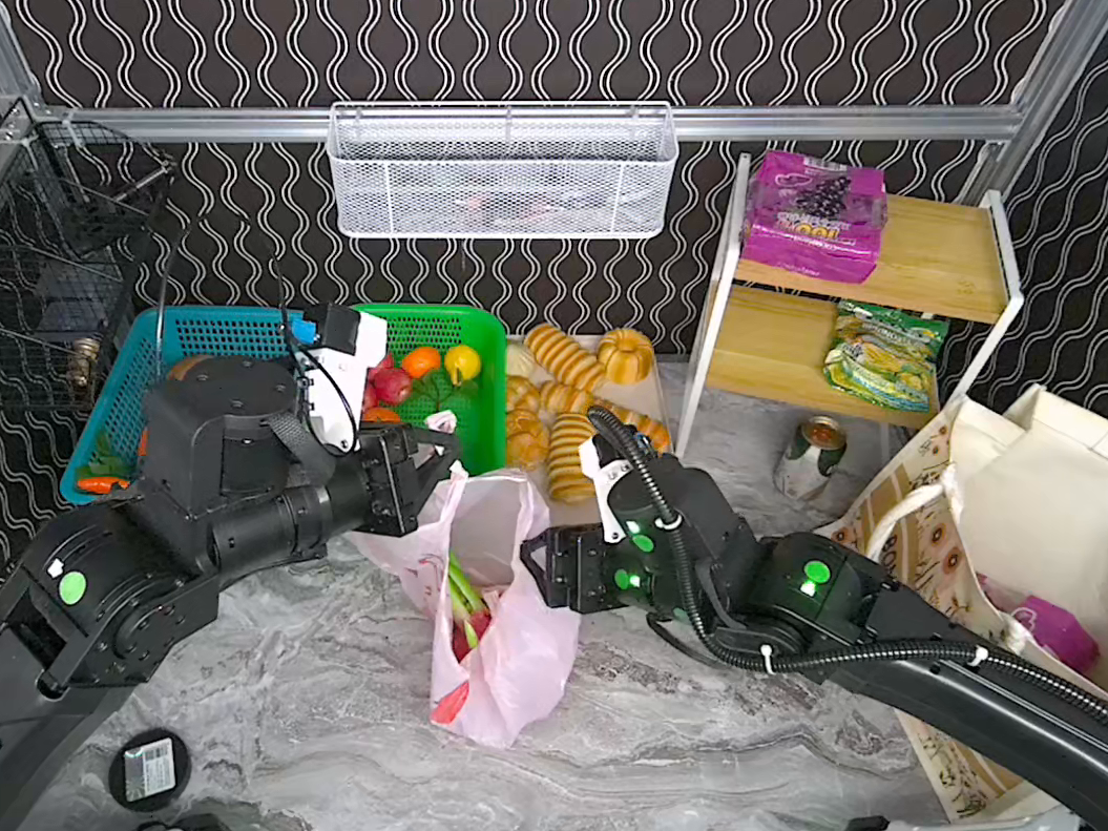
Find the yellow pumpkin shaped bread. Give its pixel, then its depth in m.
(626, 356), 1.181 m
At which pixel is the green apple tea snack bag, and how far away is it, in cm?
(885, 356), 97.4 cm
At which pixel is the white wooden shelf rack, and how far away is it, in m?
(948, 261), 0.871 m
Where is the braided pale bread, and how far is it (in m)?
(524, 397), 1.131 m
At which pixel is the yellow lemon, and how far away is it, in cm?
(461, 362), 115.9 cm
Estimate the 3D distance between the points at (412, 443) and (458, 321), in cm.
71.7
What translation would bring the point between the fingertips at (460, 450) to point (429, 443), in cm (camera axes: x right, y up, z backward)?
-2.1, 0.5, 3.2
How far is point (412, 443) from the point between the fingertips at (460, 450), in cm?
9.3
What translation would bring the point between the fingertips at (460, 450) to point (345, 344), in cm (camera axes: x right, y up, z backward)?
-7.2, 6.8, 7.2
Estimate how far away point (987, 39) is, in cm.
89.6
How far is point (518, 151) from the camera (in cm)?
60.4
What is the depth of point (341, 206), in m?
0.911
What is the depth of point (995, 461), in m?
0.809
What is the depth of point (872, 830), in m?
0.675
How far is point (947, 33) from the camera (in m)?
0.886
